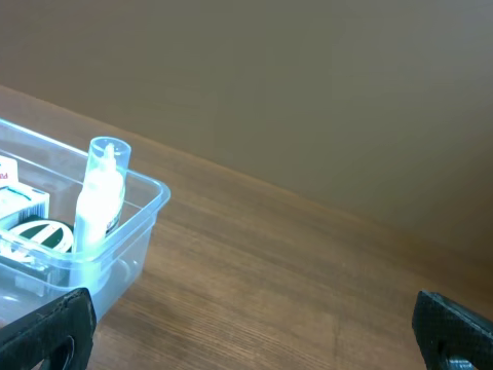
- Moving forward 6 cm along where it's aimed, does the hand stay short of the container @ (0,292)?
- Yes
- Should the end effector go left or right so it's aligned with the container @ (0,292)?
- Left
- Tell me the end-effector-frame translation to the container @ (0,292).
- Left: 22.1 cm, down: 12.6 cm, forward: 14.0 cm
